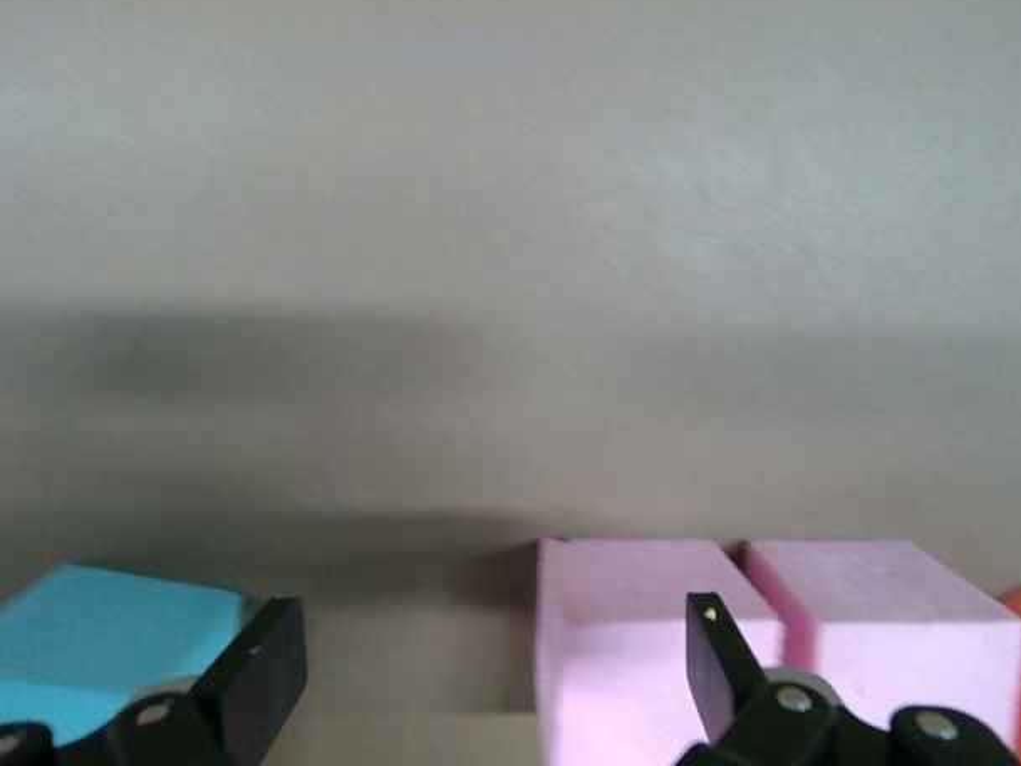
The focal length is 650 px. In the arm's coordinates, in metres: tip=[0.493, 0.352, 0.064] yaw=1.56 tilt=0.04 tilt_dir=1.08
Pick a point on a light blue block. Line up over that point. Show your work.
Light blue block: at (91, 636)
Where the gripper would land: (501, 508)
Error right in the picture: about -0.120 m
Error up in the picture: about -0.020 m
Picture right, in the arm's axes = (cos(yaw), sin(yaw)) = (cos(1.56), sin(1.56)) = (0.011, 1.000)
Picture up, in the arm's axes = (-sin(yaw), cos(yaw)) = (-1.000, 0.011)
Move = error right * picture right + error up * picture up = -0.120 * (0.011, 1.000) + (-0.020) * (-1.000, 0.011) = (0.019, -0.120) m
New position = tip + move = (0.493, 0.352) + (0.019, -0.120) = (0.512, 0.232) m
Distance to move = sqrt(0.019^2 + (-0.120)^2) = 0.121 m
Lined up before moving (within 0.02 m)? 0.121 >= 0.02, so no
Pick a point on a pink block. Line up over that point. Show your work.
Pink block: at (612, 686)
Where the gripper would land: (501, 508)
Error right in the picture: about 0.031 m
Error up in the picture: about -0.035 m
Picture right, in the arm's axes = (cos(yaw), sin(yaw)) = (cos(1.56), sin(1.56)) = (0.011, 1.000)
Picture up, in the arm's axes = (-sin(yaw), cos(yaw)) = (-1.000, 0.011)
Move = error right * picture right + error up * picture up = 0.031 * (0.011, 1.000) + (-0.035) * (-1.000, 0.011) = (0.035, 0.031) m
New position = tip + move = (0.493, 0.352) + (0.035, 0.031) = (0.528, 0.383) m
Distance to move = sqrt(0.035^2 + 0.031^2) = 0.047 m
Lined up before moving (within 0.02 m)? 0.047 >= 0.02, so no
